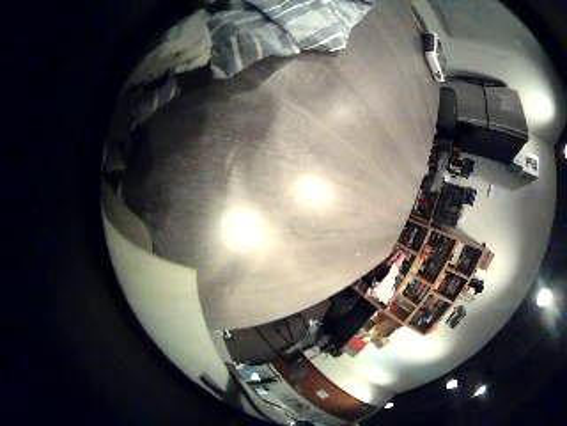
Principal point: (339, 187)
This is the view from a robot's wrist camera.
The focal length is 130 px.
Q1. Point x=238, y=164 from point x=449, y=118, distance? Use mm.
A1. ~1578 millimeters

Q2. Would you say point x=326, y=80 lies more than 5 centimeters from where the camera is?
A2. yep

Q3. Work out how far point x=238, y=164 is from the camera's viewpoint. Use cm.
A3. ~8.5 centimeters

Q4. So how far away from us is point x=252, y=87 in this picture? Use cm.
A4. ~7.3 centimeters

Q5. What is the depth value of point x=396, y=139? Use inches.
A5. ~9.1 inches

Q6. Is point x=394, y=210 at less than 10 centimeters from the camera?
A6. nope

